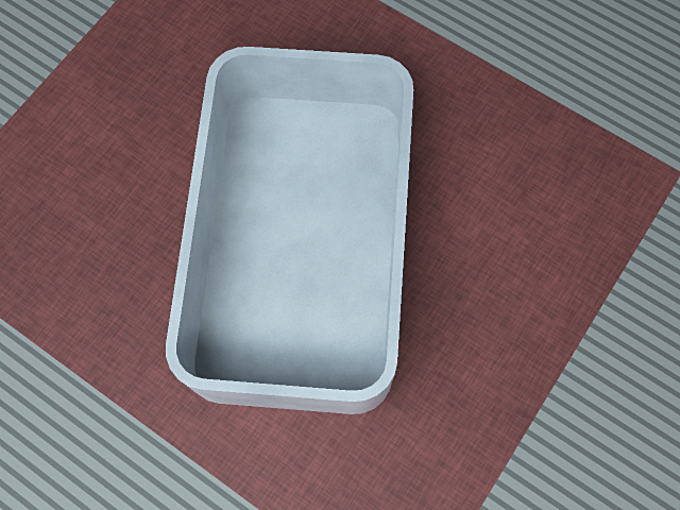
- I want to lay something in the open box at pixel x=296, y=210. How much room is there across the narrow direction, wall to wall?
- 114 millimetres.
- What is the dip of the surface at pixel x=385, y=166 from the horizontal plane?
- 0°.
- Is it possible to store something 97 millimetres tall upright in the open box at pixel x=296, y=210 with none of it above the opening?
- No.
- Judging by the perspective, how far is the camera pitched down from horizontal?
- 72°.
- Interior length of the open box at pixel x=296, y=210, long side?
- 200 millimetres.
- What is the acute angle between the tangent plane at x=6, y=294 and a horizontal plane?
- 0°.
